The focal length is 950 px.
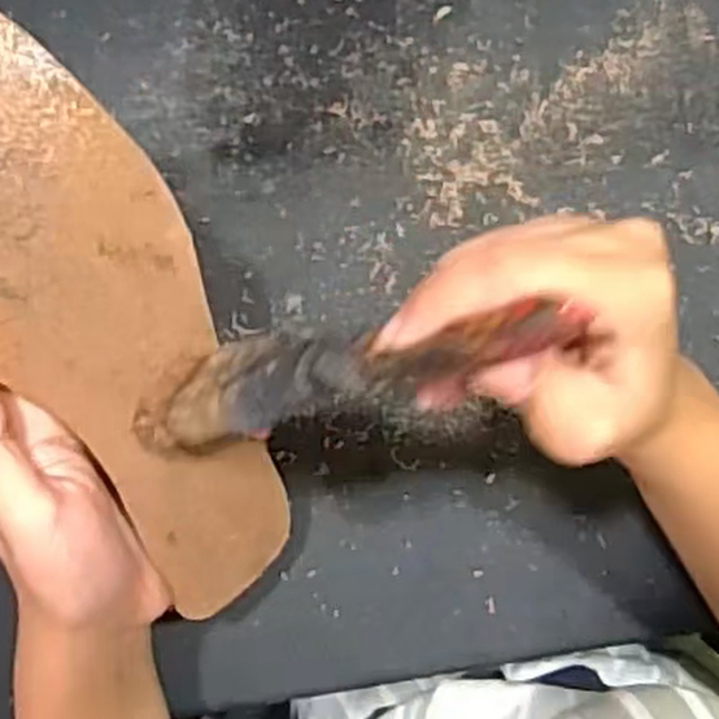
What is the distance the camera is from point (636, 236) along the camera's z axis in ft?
0.858

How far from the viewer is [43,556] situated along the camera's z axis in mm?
312

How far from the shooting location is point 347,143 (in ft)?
1.603

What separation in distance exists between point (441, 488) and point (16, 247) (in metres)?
0.225

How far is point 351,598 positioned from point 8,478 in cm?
18.5

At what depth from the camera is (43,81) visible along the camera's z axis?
0.297 metres

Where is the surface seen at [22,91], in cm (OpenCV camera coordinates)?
(-10.1, -8.2, 29.5)

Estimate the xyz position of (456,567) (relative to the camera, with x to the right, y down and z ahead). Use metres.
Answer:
(0.046, 0.097, 0.442)

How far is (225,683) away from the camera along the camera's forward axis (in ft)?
1.438

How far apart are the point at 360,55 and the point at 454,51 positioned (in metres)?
0.050

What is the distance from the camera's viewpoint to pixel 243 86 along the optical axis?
496 millimetres

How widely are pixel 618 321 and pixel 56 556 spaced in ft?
0.626

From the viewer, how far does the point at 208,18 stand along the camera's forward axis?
490 millimetres

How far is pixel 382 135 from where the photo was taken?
0.491 meters

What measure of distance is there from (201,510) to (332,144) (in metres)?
0.213

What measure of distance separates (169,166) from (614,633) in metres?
0.314

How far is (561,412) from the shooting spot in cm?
26.3

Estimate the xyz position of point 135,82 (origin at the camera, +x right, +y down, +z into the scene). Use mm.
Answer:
(-113, -142, 494)
